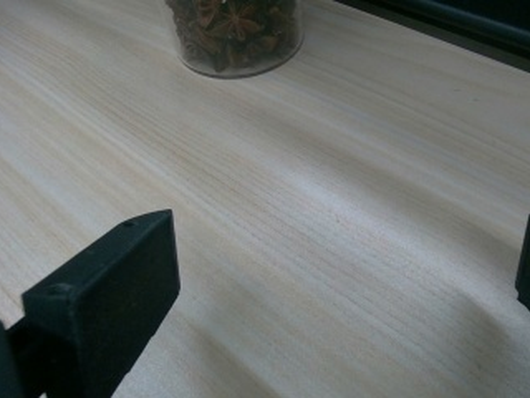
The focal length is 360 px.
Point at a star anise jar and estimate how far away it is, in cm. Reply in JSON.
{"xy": [237, 35], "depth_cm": 15.3}
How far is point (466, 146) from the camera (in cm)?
13.9
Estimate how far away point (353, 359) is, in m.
0.098
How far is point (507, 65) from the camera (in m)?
0.165
